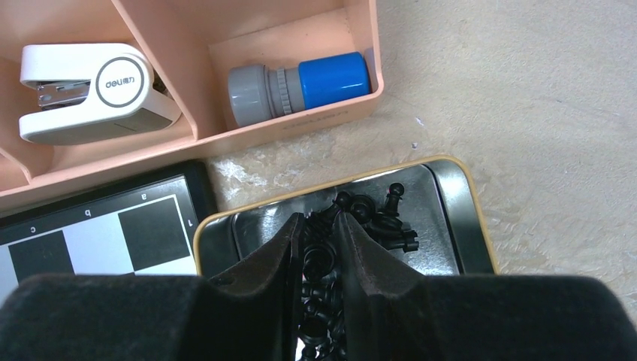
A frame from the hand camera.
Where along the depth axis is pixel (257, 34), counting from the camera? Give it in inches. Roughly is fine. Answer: ~7 inches
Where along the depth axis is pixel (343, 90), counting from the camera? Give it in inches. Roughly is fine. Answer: ~6 inches
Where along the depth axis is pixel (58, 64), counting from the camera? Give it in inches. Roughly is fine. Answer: ~5 inches
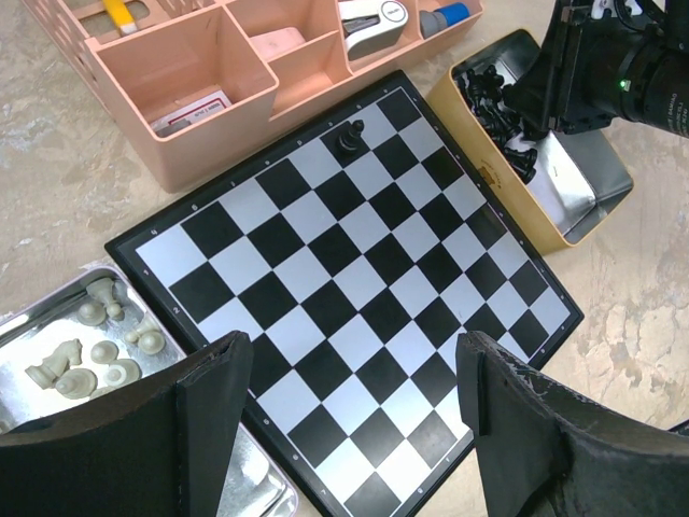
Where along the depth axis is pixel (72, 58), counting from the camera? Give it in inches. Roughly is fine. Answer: ~13 inches
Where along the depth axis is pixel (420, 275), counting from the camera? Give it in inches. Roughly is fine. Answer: ~15 inches
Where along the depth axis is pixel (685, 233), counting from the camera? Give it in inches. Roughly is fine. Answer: ~20 inches
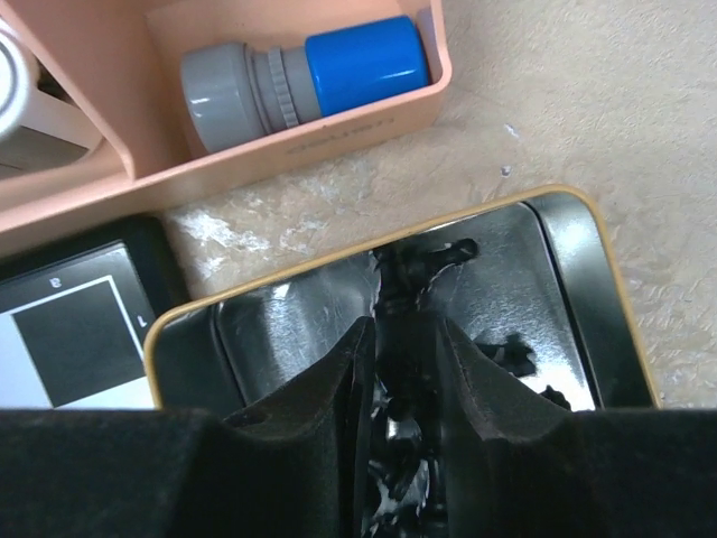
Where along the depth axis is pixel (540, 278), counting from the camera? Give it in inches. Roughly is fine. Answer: ~6 inches
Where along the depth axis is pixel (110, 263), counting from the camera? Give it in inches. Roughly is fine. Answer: ~6 inches
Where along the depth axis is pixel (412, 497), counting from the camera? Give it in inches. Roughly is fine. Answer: ~6 inches
